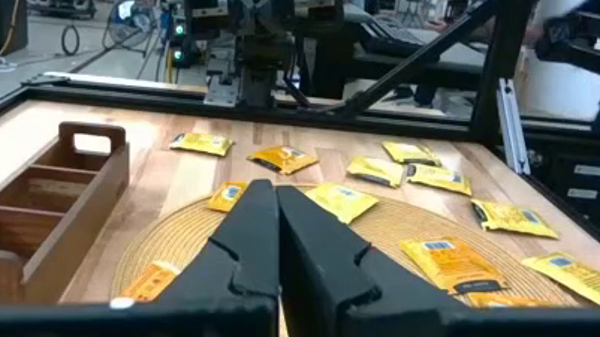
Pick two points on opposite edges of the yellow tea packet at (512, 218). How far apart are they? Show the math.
True size ≈ 8.0 cm
Opposite edges: (476, 213), (547, 223)
Apparent size = √((547 - 476)² + (223 - 213)²) = 72 px
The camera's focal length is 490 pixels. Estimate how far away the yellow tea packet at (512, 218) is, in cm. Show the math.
Distance from the camera = focal length · true size / apparent size = 490 · 8.0 / 72 = 54.4 cm
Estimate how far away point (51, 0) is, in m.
4.54
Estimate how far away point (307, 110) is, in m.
0.82
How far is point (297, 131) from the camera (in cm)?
75.9
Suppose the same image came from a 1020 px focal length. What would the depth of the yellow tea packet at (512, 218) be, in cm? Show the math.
Distance from the camera = focal length · true size / apparent size = 1020 · 8.0 / 72 = 113.3 cm
